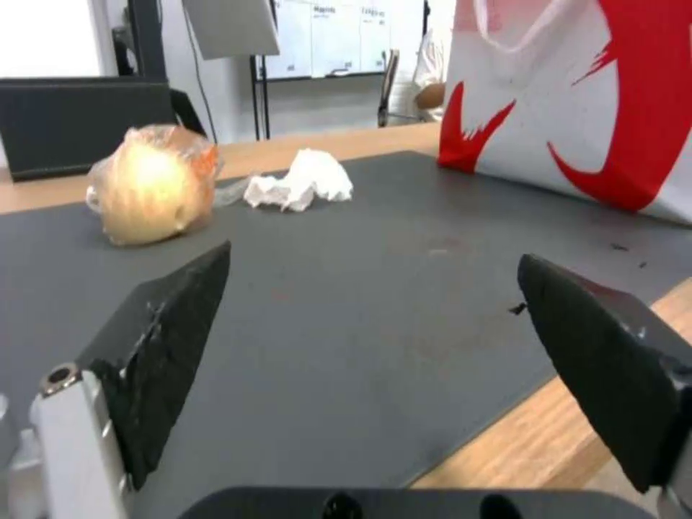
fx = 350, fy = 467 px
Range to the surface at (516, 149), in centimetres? 39.5 cm
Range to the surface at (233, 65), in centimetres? 261.2 cm
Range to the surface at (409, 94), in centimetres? 217.7 cm
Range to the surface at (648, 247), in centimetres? 26.7 cm
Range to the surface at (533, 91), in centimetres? 35.5 cm
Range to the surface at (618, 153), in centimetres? 31.8 cm
